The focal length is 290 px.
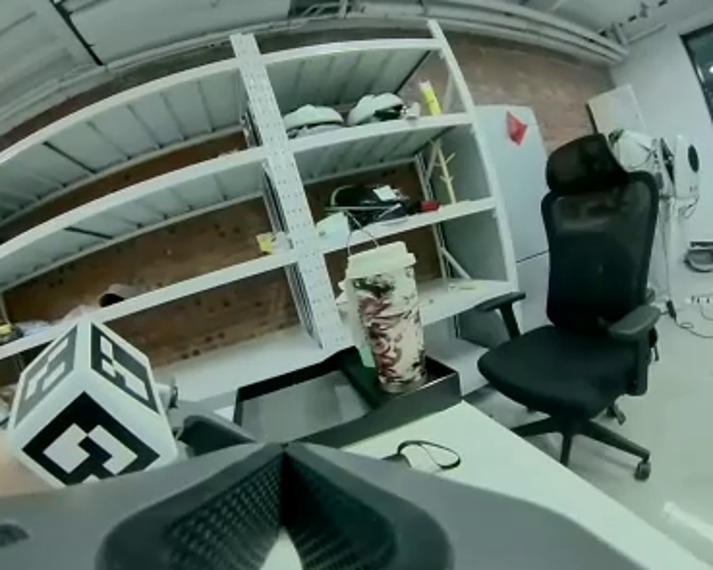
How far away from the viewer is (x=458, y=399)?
362 millimetres

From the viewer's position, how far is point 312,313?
1.11m

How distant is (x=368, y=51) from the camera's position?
117.0 centimetres

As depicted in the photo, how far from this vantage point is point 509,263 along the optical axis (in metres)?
1.43

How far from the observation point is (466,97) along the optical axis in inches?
51.27

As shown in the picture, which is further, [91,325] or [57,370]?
[91,325]

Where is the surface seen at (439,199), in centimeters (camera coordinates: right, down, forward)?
(53.0, -53.2, 183.7)

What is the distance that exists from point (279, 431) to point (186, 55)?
86.58 inches

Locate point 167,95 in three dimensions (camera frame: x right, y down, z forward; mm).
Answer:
(-755, -830, 953)

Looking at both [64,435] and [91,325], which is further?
[91,325]

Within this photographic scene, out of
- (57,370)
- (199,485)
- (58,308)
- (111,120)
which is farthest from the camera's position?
(58,308)

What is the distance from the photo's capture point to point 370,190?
1308 millimetres

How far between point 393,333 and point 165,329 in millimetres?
1632

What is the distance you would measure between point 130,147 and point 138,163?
0.529 feet

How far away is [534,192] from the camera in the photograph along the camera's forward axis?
1.54m

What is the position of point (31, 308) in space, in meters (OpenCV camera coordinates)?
(-2.027, 0.116, 1.141)

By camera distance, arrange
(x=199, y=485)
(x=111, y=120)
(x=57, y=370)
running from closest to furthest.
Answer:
1. (x=199, y=485)
2. (x=57, y=370)
3. (x=111, y=120)

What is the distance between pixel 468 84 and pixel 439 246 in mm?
1406

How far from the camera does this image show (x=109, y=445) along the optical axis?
9.0 cm

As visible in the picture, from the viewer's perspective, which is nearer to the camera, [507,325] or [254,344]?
[507,325]

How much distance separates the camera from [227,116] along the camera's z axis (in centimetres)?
137.2

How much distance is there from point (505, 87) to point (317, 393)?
293.5cm

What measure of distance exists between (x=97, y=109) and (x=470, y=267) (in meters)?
2.02
